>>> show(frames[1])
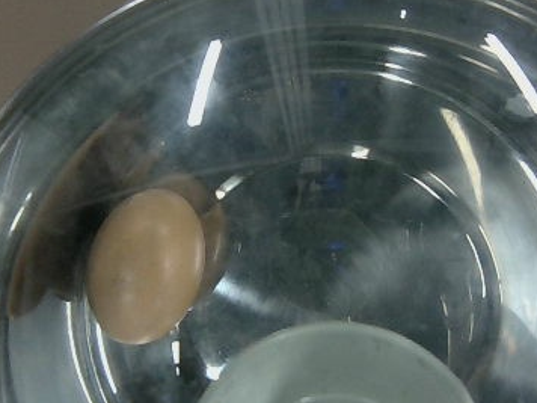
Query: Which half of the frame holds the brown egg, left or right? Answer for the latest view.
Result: left
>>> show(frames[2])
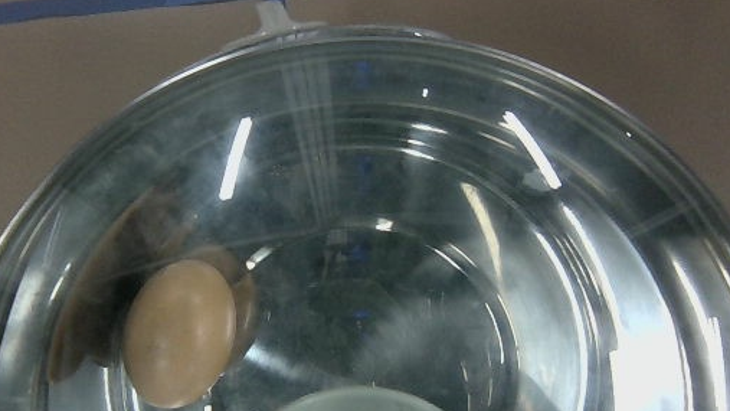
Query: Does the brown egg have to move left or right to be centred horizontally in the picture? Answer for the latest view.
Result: right
